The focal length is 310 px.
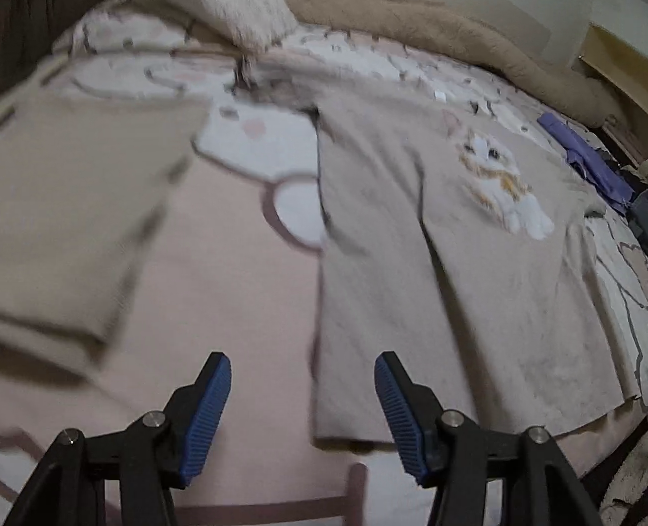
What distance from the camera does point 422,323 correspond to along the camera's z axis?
21.8cm

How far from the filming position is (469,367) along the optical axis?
20.2 cm

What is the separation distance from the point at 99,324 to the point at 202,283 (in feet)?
0.24

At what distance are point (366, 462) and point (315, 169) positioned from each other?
0.26 m

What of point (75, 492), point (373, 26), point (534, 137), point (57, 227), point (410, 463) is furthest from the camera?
point (373, 26)

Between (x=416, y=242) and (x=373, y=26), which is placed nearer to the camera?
(x=416, y=242)

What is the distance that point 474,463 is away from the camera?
57mm

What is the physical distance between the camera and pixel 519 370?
208mm

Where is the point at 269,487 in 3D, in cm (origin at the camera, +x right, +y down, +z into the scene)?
(-2.5, 11.1, 12.2)

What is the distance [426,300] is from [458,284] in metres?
0.04

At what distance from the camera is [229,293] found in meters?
0.19

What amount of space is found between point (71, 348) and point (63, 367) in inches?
0.51

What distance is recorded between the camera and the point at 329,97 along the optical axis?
1.405 feet

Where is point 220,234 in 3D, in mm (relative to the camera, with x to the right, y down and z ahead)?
(-76, -22, 219)

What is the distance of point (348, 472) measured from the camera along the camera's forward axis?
5.36 inches

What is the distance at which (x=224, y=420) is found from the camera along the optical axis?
0.459 feet

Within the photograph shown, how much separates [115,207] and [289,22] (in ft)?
2.52

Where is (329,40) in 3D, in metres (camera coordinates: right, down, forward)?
(0.026, -0.612, 0.688)

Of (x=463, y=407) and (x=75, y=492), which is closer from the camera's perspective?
(x=75, y=492)

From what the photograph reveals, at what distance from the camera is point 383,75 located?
56.4 centimetres

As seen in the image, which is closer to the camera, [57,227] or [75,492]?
[75,492]

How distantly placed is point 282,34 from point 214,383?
798 millimetres

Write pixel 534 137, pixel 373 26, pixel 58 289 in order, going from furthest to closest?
pixel 373 26 → pixel 534 137 → pixel 58 289
